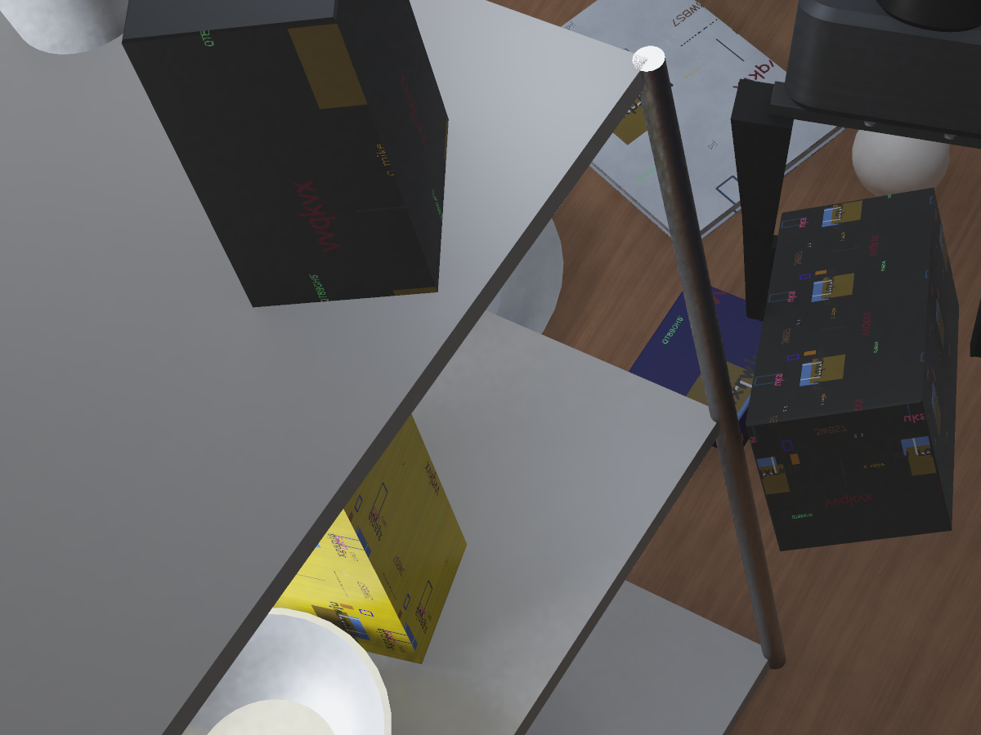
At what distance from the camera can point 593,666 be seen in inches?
48.03

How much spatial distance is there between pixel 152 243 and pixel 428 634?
244 mm

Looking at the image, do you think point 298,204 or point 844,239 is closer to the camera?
point 298,204

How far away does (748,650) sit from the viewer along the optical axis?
1207 mm

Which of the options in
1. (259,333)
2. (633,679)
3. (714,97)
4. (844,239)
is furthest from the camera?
(714,97)

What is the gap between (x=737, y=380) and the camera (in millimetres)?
1277

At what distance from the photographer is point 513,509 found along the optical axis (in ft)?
3.287

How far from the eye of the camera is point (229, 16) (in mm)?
667

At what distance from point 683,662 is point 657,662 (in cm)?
1.4

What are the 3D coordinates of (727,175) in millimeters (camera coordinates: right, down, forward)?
(144, -116, 1383)

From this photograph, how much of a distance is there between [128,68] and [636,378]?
11.33 inches

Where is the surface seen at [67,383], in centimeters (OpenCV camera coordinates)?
(-14.5, 0.5, 78.3)

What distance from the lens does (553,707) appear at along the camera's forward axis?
1212 millimetres

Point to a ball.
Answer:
[898, 162]

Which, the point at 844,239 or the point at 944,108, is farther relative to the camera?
the point at 844,239

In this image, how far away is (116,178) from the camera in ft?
2.722

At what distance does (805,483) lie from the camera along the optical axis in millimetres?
977

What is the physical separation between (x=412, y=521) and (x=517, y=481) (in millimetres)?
93
